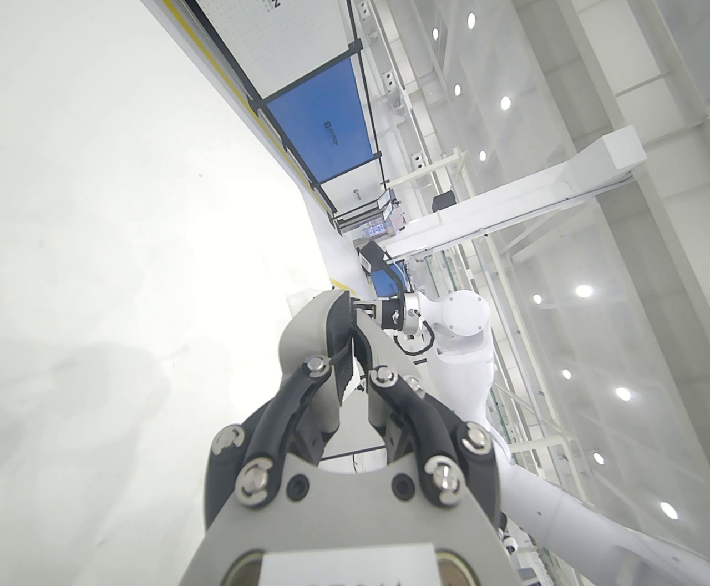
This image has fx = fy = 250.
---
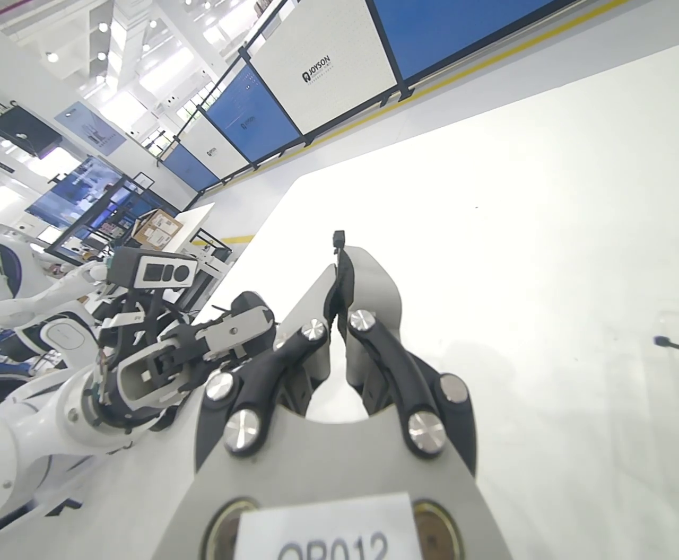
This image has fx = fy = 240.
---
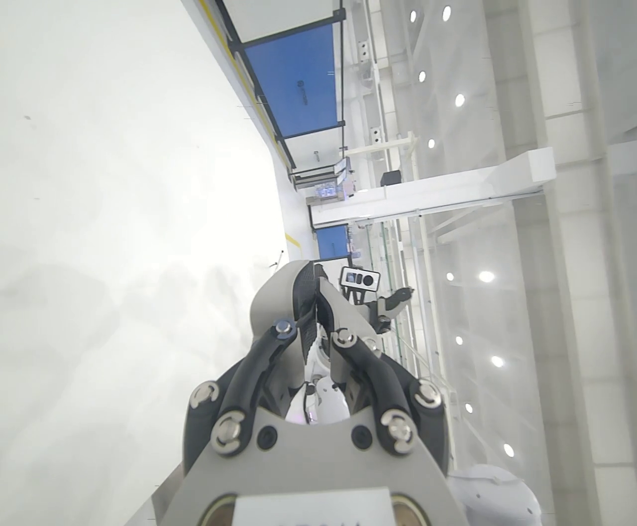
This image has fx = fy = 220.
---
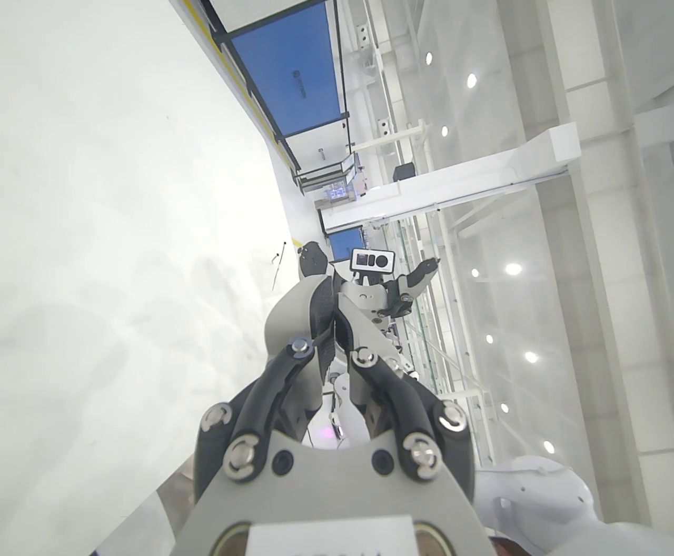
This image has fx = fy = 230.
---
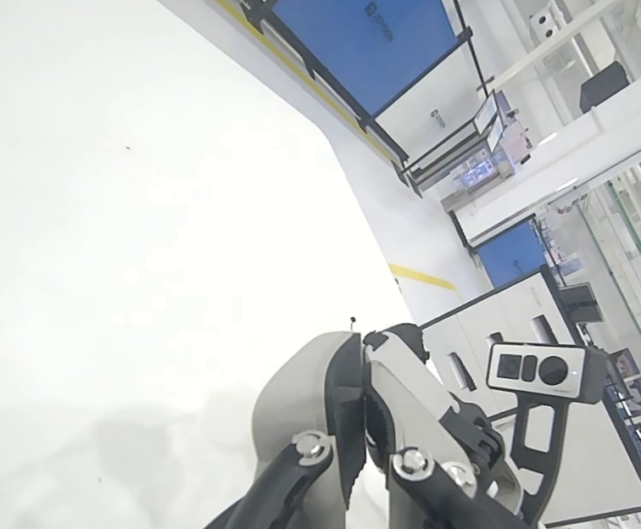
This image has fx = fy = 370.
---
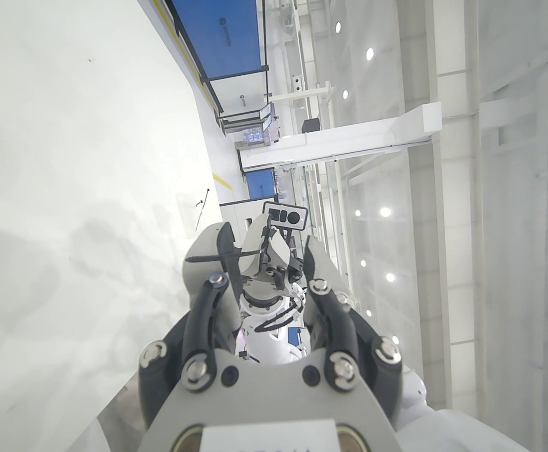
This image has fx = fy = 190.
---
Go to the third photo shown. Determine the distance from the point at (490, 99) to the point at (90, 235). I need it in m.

~4.49 m

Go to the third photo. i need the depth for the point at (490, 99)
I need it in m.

~3.03 m

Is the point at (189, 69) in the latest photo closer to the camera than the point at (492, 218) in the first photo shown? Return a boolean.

true

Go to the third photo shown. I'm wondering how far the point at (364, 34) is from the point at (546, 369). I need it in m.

~5.89 m

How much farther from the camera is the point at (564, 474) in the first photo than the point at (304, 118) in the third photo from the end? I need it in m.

1.54 m

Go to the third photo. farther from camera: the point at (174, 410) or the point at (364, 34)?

the point at (364, 34)

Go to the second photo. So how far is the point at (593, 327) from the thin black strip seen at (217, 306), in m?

~0.60 m

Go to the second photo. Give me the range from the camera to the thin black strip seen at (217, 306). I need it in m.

~0.53 m

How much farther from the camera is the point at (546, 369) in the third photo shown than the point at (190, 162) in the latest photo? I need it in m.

2.39 m

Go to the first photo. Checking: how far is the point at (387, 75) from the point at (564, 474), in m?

~7.00 m

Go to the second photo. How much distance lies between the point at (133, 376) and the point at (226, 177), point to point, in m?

~4.71 m

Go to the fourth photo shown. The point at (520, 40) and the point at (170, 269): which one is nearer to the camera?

the point at (170, 269)

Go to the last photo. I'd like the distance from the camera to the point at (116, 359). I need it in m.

~0.19 m

